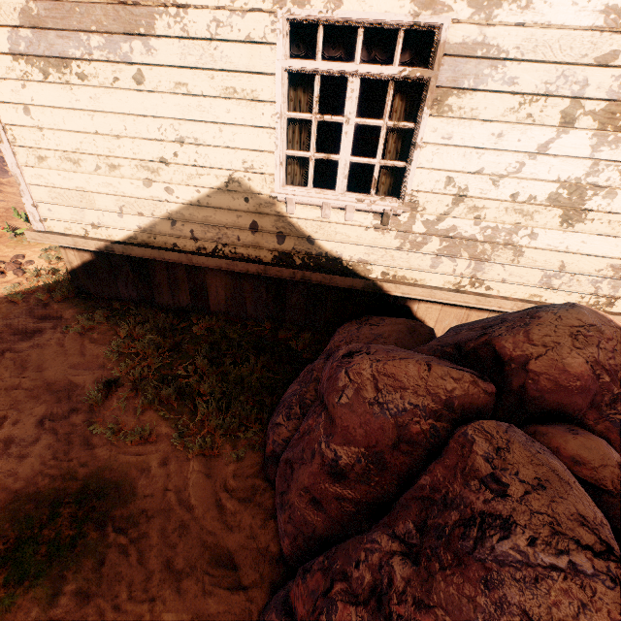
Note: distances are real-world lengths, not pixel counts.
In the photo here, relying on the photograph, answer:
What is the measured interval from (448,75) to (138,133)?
3.10 meters

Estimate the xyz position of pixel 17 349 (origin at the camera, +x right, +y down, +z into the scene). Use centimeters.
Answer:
(-355, 48, 377)

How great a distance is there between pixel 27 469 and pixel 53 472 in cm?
22

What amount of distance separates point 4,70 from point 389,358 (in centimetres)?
479

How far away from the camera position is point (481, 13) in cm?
241

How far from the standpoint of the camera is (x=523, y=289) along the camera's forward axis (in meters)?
3.51

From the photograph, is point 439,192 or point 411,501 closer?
point 411,501

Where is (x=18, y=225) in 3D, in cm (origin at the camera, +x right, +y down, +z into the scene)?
(-655, -191, 698)

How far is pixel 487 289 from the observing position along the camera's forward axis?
11.7 ft

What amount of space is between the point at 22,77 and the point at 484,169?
4.78m

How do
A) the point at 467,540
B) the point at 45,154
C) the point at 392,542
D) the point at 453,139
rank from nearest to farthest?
the point at 467,540, the point at 392,542, the point at 453,139, the point at 45,154

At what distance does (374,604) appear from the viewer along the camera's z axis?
126cm

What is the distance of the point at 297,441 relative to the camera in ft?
7.32

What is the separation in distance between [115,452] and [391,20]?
4335mm

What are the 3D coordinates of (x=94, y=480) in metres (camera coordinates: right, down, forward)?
(-1.78, 1.40, 2.55)

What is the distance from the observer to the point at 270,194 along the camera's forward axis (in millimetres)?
3332

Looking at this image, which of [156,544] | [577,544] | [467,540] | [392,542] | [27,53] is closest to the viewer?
[577,544]

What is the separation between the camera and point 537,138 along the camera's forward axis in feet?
9.07

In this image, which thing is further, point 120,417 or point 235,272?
point 235,272

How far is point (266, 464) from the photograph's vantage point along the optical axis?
2676 mm

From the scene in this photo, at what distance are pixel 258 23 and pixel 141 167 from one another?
1.90 m

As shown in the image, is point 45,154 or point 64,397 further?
point 45,154

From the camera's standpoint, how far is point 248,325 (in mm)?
4520
